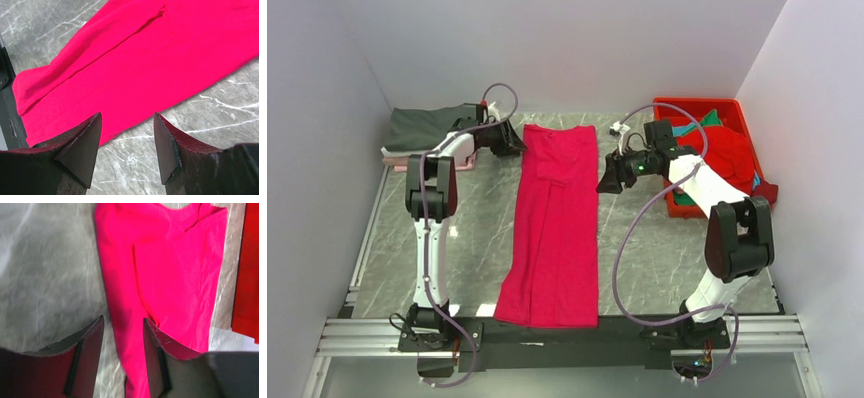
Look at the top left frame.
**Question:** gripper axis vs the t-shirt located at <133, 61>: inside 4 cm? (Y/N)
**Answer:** N

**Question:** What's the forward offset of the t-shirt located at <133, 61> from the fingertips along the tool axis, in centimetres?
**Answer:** Approx. 15.1 cm

